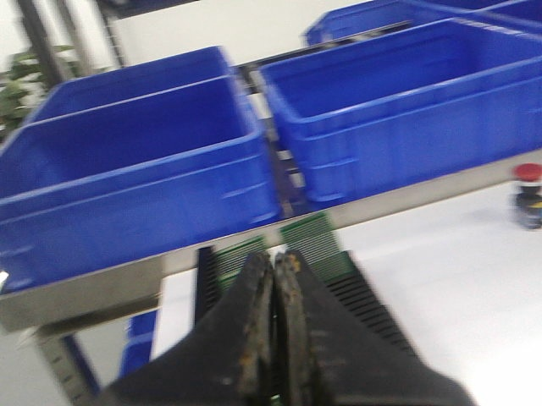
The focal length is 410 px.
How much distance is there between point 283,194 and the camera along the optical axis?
0.687 metres

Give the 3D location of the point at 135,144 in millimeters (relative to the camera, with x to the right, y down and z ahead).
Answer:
(-283, -83, 862)

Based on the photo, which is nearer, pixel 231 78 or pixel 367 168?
pixel 367 168

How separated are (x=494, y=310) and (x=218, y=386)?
444mm

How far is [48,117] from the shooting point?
93.3cm

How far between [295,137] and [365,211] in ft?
0.523

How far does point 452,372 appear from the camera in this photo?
367 mm

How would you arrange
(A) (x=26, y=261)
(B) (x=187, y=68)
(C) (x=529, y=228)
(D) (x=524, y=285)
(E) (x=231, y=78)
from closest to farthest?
(D) (x=524, y=285), (C) (x=529, y=228), (A) (x=26, y=261), (E) (x=231, y=78), (B) (x=187, y=68)

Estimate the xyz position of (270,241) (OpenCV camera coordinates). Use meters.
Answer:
(-0.002, 0.087, 0.629)

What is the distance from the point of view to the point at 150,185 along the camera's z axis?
22.00 inches

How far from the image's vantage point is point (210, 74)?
1113mm

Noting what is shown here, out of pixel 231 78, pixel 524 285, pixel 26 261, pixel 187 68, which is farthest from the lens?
pixel 187 68

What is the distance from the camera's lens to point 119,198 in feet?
1.839

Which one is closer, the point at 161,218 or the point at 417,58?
the point at 161,218

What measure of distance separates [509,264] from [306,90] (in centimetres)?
51.4

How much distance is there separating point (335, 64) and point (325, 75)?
0.029 metres

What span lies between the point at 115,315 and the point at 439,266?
1.569 ft

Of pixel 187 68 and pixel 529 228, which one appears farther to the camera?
pixel 187 68

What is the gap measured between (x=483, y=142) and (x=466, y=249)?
0.650 feet

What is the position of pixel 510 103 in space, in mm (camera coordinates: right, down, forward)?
(344, -116, 604)

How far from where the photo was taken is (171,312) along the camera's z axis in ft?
1.753

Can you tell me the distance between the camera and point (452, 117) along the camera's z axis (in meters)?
0.599

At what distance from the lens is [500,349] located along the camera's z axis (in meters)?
0.376
